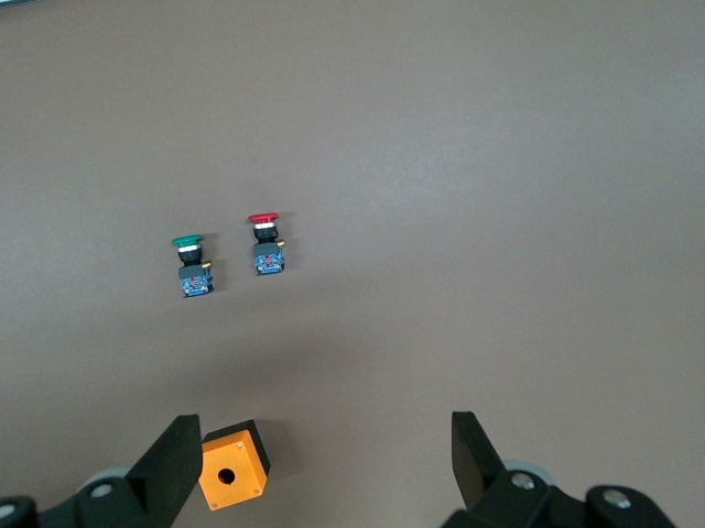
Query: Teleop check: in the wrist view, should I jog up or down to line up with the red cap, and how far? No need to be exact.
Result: Up: 0.08 m
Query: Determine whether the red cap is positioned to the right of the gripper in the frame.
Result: No
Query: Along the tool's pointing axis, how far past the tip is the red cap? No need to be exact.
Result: Around 0.39 m
